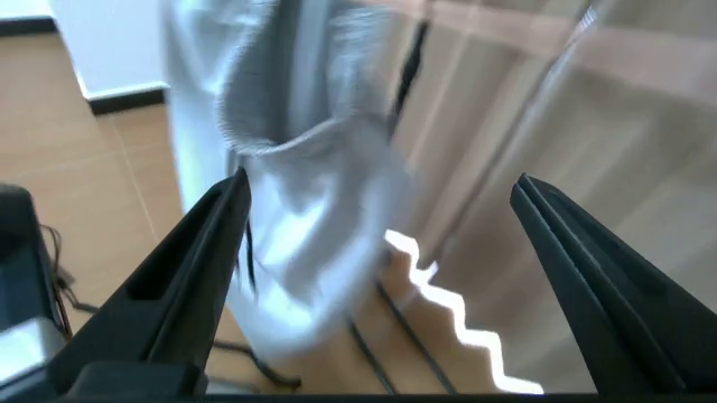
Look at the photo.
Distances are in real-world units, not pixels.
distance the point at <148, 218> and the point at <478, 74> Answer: 46.1in
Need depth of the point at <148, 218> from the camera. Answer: 50.8in
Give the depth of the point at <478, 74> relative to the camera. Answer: 30.9in
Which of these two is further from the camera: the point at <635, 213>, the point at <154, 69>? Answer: the point at <154, 69>
